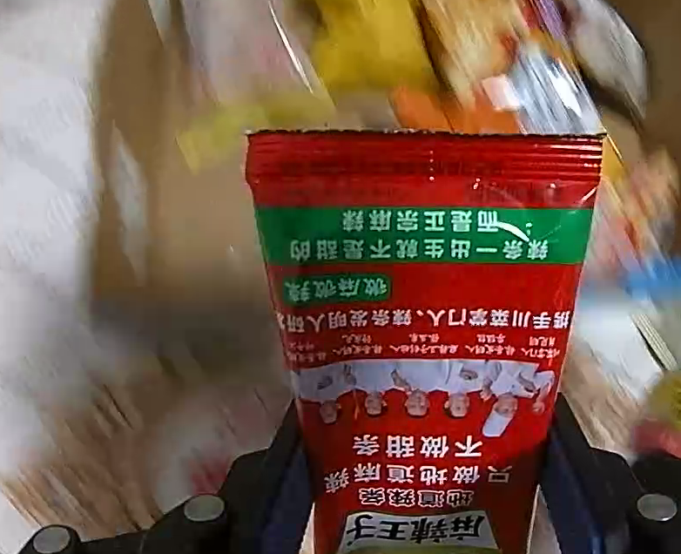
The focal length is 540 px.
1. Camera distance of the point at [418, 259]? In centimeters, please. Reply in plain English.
The distance from the camera to the point at [418, 259] is 8.3 cm.
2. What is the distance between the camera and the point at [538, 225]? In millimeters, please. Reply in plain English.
The point at [538, 225] appears at a camera distance of 79 mm.
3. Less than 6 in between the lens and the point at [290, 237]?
Yep
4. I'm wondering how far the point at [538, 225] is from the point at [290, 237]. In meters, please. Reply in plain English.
The distance separating the point at [290, 237] and the point at [538, 225] is roughly 0.039 m.
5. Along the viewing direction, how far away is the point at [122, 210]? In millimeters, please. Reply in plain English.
The distance between the lens and the point at [122, 210] is 213 mm.
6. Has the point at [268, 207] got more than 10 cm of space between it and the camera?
Nope
